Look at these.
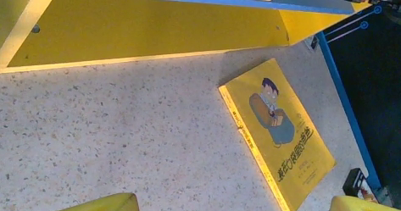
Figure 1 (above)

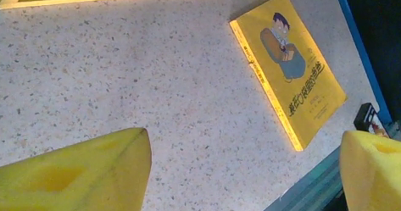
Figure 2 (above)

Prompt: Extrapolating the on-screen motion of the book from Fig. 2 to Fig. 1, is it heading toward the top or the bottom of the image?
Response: The bottom.

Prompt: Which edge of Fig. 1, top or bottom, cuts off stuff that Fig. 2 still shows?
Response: Bottom.

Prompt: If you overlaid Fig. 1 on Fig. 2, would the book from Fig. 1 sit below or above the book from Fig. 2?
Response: Below.

